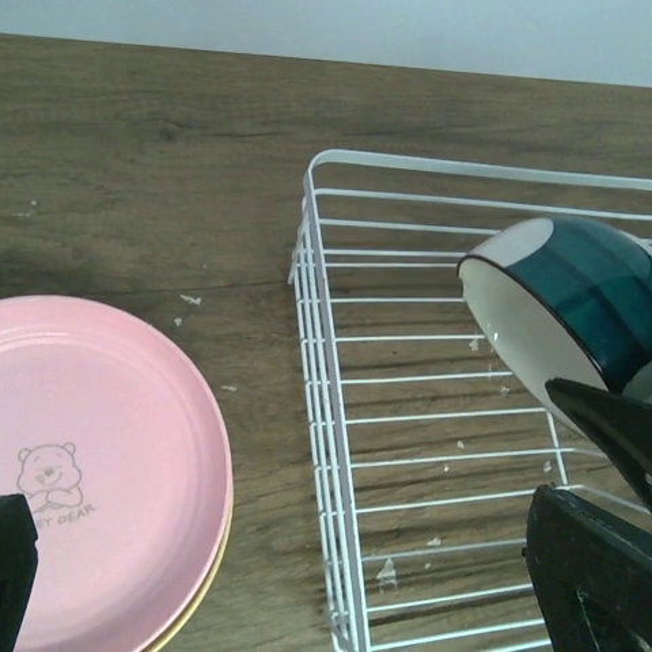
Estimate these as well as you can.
(1) Which way should the rack near (432, 447) slide to reach the nearer side edge of the photo, right or left?
Solution: right
(2) If the arm reached for the image centre instead of the rack near (432, 447), which way would it need to shift to reach the rack near (432, 447), right or left?
Solution: right
(3) Pushing it toward the image centre, which direction does the pink plate near (56, 400) go: right or left?
Solution: right
(4) To tow the pink plate near (56, 400) toward the nearer side edge of the picture, do you pull it right?
Solution: no
